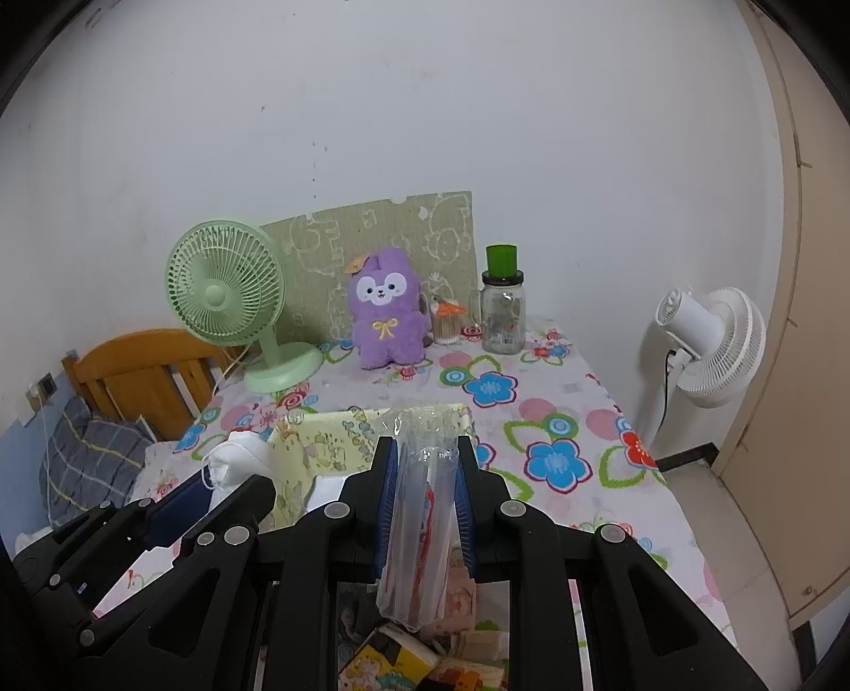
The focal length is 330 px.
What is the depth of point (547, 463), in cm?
35.1
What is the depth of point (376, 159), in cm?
53.3
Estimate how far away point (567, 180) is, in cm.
54.6
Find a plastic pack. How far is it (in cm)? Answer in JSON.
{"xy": [411, 591], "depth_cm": 10.5}
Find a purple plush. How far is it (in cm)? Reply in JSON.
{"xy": [391, 327], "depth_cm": 56.3}
